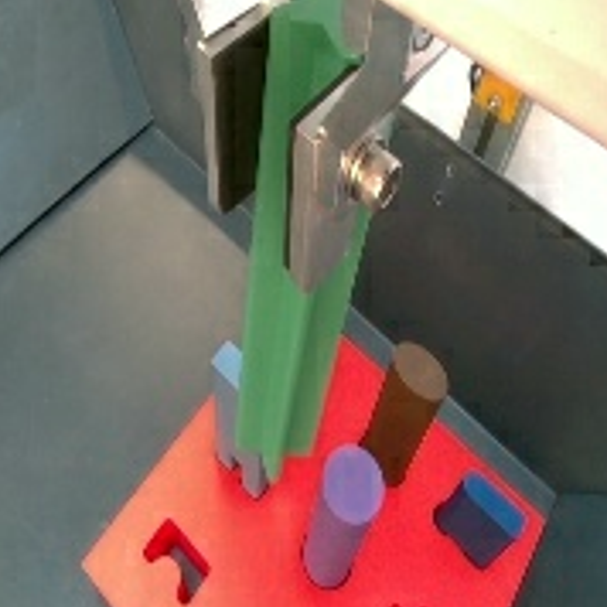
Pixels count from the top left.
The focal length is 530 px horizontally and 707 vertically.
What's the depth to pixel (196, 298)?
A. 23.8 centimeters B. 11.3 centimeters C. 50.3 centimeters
C
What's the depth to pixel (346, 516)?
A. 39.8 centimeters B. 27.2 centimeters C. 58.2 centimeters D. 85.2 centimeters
B
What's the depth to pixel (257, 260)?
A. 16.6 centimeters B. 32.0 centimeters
A
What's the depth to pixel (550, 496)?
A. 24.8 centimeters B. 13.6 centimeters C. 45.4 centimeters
C
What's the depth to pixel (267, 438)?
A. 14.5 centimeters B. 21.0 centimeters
B
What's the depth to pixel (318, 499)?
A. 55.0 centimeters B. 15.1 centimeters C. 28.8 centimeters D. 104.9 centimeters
C
